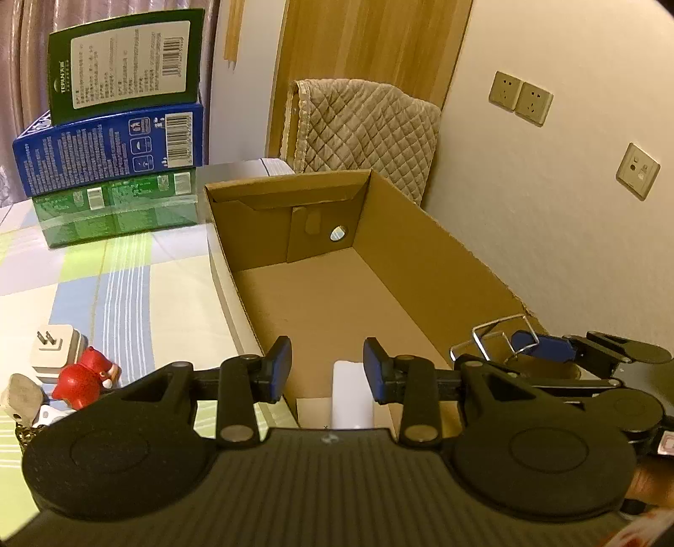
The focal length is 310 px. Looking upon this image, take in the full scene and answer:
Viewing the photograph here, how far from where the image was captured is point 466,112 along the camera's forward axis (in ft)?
2.379

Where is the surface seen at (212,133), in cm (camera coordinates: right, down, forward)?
(-50.2, -57.5, 119.1)

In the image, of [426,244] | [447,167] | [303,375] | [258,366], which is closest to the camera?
[258,366]

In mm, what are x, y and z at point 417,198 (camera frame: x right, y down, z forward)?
(247, -194, 846)

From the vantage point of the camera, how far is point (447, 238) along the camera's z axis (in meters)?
0.303

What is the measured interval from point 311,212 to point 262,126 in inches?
15.25

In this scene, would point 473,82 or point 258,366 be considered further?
point 473,82

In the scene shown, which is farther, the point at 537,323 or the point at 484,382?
the point at 537,323

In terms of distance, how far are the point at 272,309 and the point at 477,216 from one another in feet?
2.174

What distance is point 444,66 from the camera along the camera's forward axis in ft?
2.245

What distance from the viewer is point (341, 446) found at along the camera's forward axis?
57mm

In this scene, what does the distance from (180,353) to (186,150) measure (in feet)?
0.837

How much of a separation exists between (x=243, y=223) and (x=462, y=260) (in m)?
0.240

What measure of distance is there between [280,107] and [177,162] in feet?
1.013

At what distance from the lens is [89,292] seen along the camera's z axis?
1.035 ft

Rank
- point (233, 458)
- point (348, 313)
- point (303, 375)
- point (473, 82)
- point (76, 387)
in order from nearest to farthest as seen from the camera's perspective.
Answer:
point (233, 458) → point (76, 387) → point (303, 375) → point (348, 313) → point (473, 82)

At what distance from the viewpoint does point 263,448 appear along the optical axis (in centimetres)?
5.6

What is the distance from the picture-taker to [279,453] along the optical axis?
0.180 feet

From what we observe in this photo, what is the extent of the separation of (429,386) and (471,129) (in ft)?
2.759

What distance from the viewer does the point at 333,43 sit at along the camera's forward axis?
1.751 ft

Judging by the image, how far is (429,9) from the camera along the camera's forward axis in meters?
0.545

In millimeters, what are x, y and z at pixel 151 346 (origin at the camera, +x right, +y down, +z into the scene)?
(-190, 84, 289)

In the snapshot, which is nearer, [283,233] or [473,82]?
[283,233]
